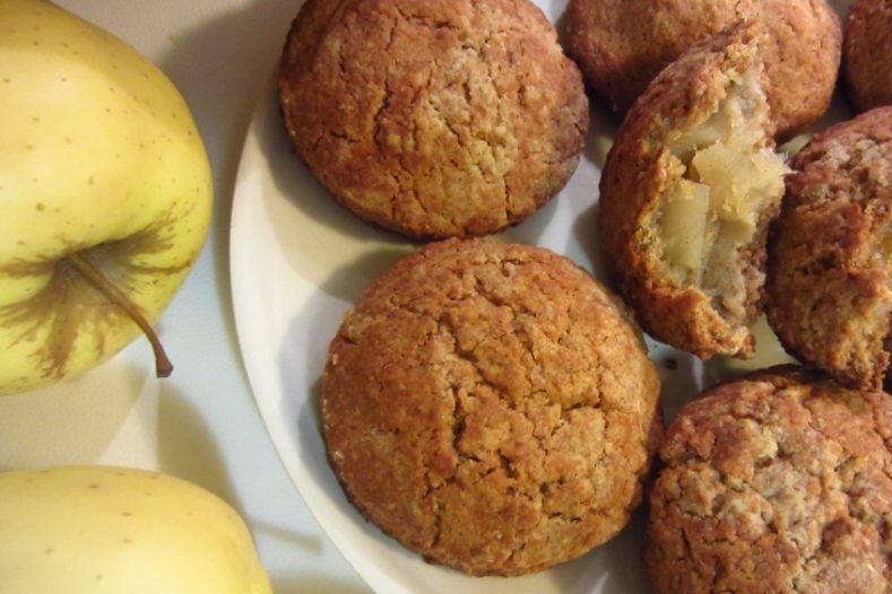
(1) What's the depth of the spot at [889, 22] in this frame? (Unit: m) No need to be exact.
Solution: About 0.27 m.
(2) what is distance between the biscuit half @ [695, 198] and the apple stem @ [126, 307]
(Unit: m) No need to be exact.
Solution: About 0.11 m.
(3) How far away from the viewer does the apple stem sit? (Unit: m) No need to be exact.
Solution: About 0.24 m.
(4) distance from the spot at [889, 22] to the cracked biscuit @ [491, 407]? (Unit: m) No need to be exact.
Solution: About 0.12 m.
(5) i need the depth for the biscuit @ [811, 497]
(Unit: m) No need to be exact.
Solution: About 0.23 m.
(6) Could you estimate how far the cracked biscuit @ [491, 407] is from the camera? (Unit: m) No need to be exact.
Solution: About 0.23 m.
(7) Camera-to-biscuit half @ [695, 198] range? (Unit: m) No need to be exact.
Solution: About 0.24 m.
